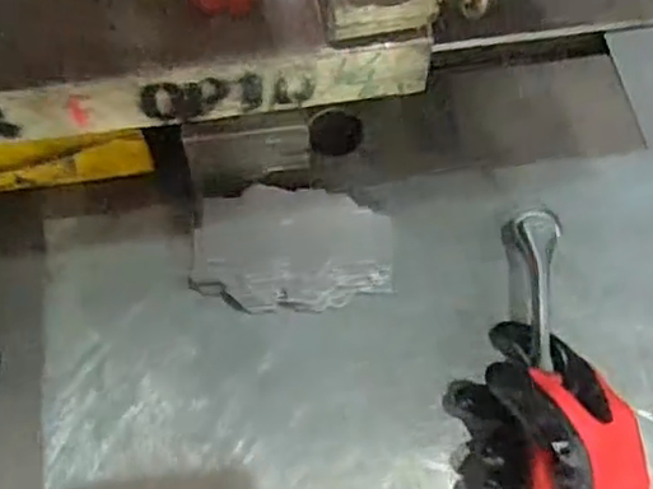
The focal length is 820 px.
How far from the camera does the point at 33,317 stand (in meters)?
0.536

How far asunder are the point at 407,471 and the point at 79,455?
19.3 cm

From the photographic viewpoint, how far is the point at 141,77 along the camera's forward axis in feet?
1.469

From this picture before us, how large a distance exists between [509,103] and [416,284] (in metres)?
0.165

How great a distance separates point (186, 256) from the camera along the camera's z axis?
20.84 inches

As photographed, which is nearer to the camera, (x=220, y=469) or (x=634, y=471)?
(x=634, y=471)

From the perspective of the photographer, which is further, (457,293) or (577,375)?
(457,293)

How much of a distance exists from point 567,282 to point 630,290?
1.57 inches

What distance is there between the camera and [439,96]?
1.958ft

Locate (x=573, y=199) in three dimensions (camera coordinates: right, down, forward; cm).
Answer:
(16.3, -3.0, 55.2)

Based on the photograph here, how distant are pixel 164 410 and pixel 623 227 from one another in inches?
12.40

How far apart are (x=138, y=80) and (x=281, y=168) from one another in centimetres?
11.8

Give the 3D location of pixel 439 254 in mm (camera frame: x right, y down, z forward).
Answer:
(72, 6, 531)

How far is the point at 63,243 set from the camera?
21.12 inches

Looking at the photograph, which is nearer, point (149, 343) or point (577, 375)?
point (577, 375)

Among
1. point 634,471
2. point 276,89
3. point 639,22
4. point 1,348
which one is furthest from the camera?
point 639,22

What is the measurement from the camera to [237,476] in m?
0.478

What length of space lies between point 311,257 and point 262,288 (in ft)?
0.119

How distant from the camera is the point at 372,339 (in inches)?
20.11

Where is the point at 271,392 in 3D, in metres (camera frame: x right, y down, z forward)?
(-0.033, 0.090, 0.498)

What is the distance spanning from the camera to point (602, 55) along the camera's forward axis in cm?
61.2

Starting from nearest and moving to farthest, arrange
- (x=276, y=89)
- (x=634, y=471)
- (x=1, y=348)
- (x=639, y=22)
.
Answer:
(x=634, y=471), (x=276, y=89), (x=1, y=348), (x=639, y=22)

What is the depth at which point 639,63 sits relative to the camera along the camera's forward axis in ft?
1.959
